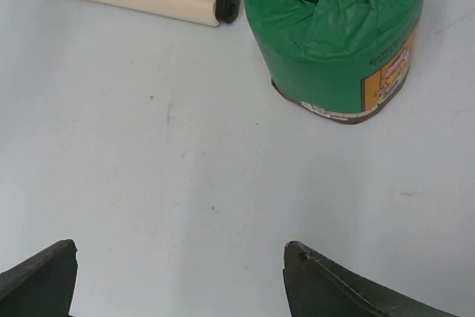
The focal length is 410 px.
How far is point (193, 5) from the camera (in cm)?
40.3
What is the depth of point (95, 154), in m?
0.46
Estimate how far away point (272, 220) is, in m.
0.35
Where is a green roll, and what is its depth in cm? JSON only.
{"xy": [333, 16], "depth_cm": 24.3}
